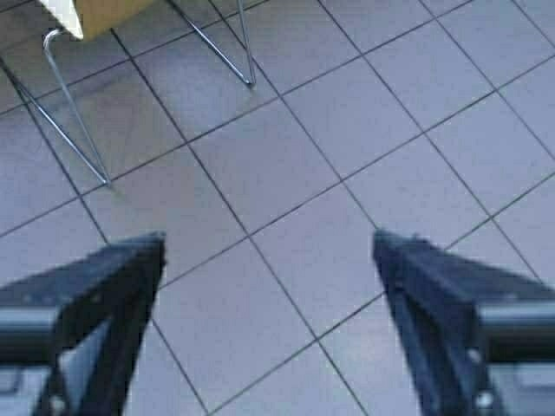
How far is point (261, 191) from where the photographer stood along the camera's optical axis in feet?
4.529

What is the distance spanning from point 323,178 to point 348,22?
0.480 meters

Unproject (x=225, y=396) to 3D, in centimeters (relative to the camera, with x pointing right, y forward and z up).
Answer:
(-11.2, 121.3, -36.3)

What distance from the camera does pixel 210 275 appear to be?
1.301 meters

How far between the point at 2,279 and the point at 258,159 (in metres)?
0.635

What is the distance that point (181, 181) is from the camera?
1.371 m

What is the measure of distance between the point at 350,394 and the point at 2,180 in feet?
2.991

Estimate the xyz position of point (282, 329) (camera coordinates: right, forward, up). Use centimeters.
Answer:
(0.7, 128.0, -23.4)

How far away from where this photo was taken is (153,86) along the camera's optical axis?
144.1cm

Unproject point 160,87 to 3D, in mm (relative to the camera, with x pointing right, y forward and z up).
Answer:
(-297, 1443, 344)

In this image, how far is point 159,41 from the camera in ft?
4.849

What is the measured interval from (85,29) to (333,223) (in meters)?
0.685

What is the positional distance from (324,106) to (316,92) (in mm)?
45

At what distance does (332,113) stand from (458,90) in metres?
0.357

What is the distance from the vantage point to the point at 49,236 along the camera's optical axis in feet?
4.185

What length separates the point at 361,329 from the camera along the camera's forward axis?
129.4 cm

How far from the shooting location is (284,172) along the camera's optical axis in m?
1.395

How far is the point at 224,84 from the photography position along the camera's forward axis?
1.474 metres
